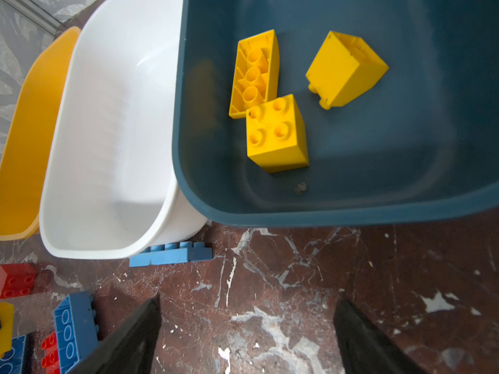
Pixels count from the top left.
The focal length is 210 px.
**Question:** For the blue brick at 76,330 to have a smaller x coordinate than the yellow brick at 346,69, which way must the x-axis increase across the image: right or left?
**Answer:** right

**Question:** From which side of the photo should a sideways-moving cover start so that the blue brick at 76,330 stays visible longer than the yellow brick at 346,69, left or right?
**Answer:** right

**Question:** If a loop walks image rows from top to bottom, which of the blue brick at 76,330 or the yellow brick at 346,69 does it hit first?
**Answer:** the yellow brick

